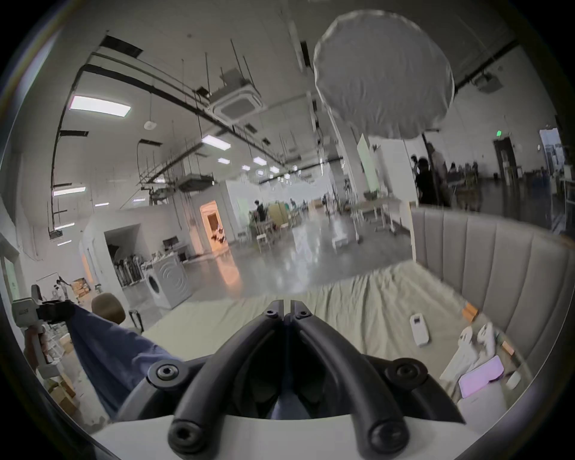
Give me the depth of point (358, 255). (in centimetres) 259.5 centimetres.
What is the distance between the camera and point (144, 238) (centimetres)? 556.3 centimetres.
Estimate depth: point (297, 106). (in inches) 231.9 inches.
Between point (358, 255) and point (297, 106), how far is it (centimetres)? 650.6 centimetres.
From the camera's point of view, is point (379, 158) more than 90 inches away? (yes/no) Yes.
